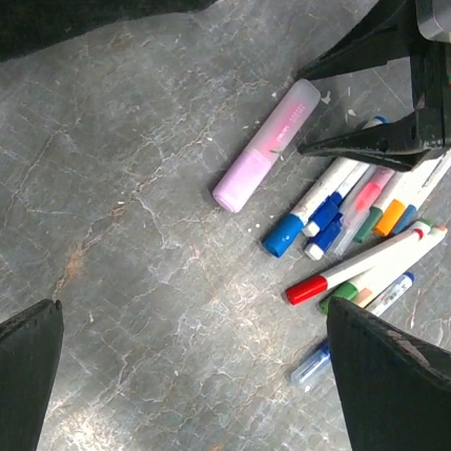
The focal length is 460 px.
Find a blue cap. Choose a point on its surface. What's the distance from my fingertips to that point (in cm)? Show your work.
Where the fingertips would meet: at (192, 306), depth ≈ 14.9 cm
Blue cap: at (282, 234), depth ≈ 33.1 cm
Forward = object depth - fingertip depth = 33.1 - 14.9 = 18.2 cm
Right of the fingertips ≈ 6.3 cm
Down from the fingertips ≈ -2.9 cm
Distance = √(forward² + right² + down²) = √(18.2² + 6.3² + (-2.9)²) = 19.5 cm
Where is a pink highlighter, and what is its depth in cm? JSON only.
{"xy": [245, 175], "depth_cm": 31.6}
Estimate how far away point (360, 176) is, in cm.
35.6
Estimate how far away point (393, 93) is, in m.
0.378
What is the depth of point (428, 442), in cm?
8.2
